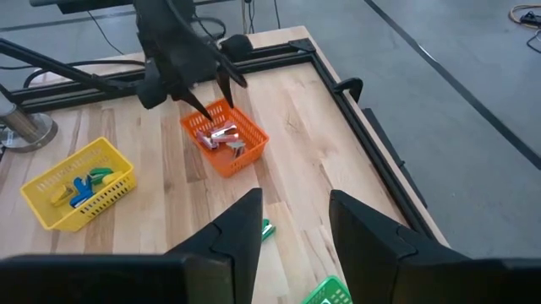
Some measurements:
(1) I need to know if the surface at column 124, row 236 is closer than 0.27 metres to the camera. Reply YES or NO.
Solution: NO
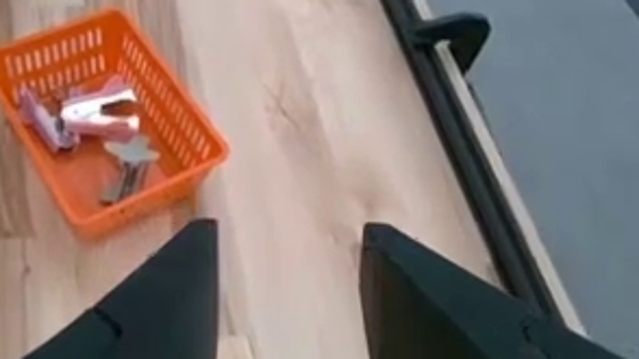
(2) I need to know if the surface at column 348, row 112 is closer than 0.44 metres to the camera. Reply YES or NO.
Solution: NO
